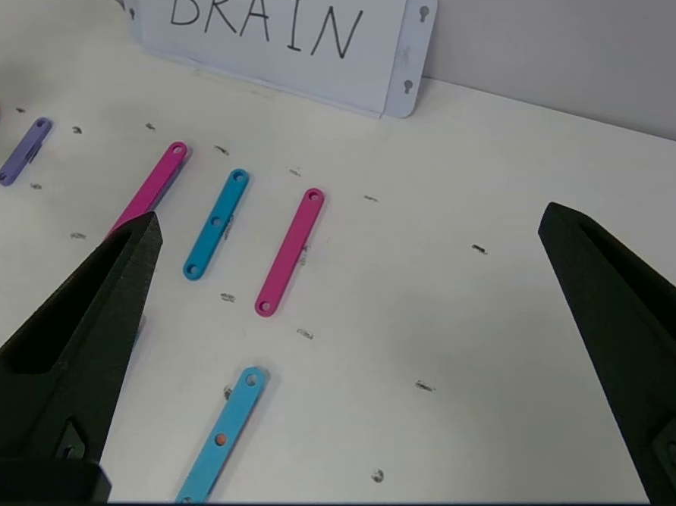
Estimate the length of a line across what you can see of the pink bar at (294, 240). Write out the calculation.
True size ≈ 12.8 cm
Opposite edges: (261, 315), (318, 189)
Size in the image = sqrt((318 - 261)^2 + (315 - 189)^2) = 138 px
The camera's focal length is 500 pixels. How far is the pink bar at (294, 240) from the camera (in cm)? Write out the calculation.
Distance from the camera = focal length * true size / size in the image = 500 * 12.8 / 138 = 46.4 cm
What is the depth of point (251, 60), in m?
0.523
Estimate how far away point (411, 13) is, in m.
0.430
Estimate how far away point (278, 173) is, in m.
0.483
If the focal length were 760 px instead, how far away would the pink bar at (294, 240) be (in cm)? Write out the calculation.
Distance from the camera = focal length * true size / size in the image = 760 * 12.8 / 138 = 70.5 cm
